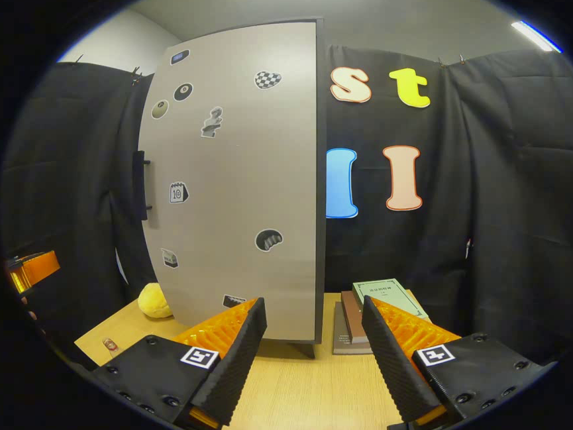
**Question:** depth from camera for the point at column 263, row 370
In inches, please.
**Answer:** 15.9

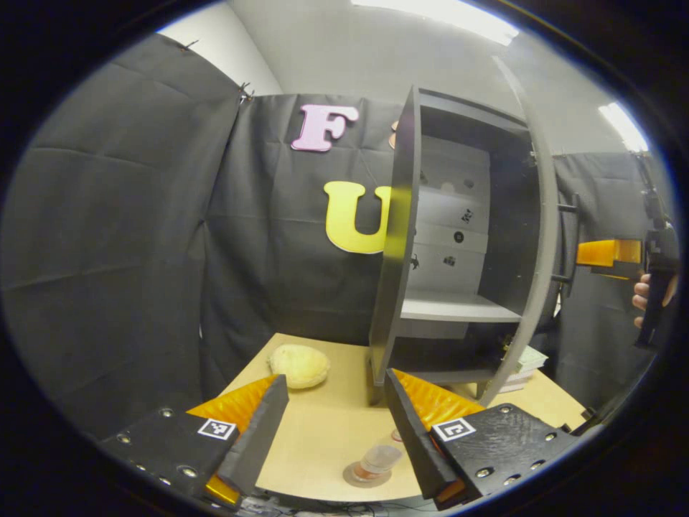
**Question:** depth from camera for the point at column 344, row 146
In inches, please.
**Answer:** 36.5

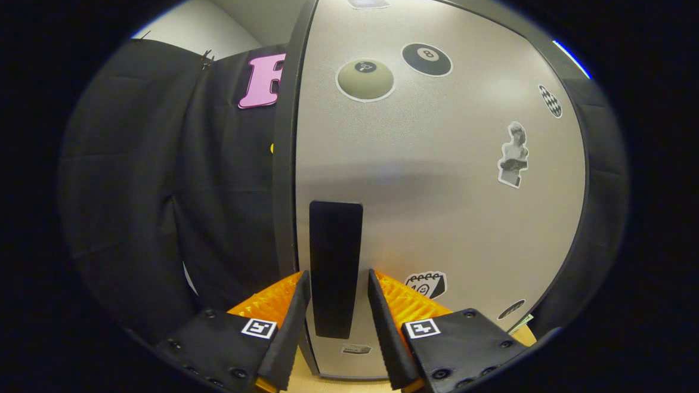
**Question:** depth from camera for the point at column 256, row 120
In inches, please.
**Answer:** 20.7

